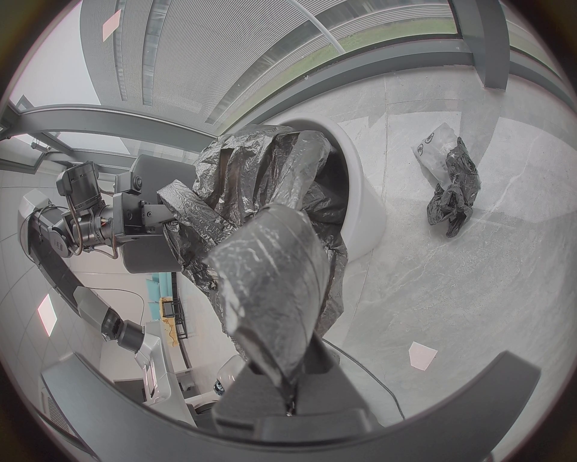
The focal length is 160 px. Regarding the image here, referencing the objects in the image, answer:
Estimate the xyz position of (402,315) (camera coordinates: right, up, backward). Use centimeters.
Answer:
(23.7, -17.3, -25.5)

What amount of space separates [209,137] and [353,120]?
1059 millimetres

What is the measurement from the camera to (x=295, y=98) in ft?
1.527

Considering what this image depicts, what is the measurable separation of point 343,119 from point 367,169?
0.177m

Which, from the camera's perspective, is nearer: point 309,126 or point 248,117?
point 309,126

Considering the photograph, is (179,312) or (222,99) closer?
(222,99)

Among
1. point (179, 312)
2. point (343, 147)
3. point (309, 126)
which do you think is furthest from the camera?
point (179, 312)

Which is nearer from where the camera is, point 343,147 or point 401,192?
point 343,147

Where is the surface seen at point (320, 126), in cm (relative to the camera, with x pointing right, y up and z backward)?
(3.2, 10.6, -13.8)

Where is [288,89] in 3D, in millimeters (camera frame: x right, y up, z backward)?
(2, 548, -470)

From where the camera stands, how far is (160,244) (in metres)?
0.301

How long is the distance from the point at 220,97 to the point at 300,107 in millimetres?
432

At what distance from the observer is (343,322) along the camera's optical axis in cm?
34.9

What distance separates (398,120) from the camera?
262 mm

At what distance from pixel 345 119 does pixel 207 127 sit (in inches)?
38.29

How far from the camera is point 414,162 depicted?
9.83 inches

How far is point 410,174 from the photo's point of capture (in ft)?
0.842

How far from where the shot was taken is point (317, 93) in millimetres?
420

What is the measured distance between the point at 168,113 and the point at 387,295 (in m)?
1.364

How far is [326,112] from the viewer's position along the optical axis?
0.402 metres

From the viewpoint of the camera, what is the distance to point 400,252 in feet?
0.895

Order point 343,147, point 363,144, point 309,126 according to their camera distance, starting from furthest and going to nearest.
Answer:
point 363,144, point 309,126, point 343,147

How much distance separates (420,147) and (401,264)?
0.747ft
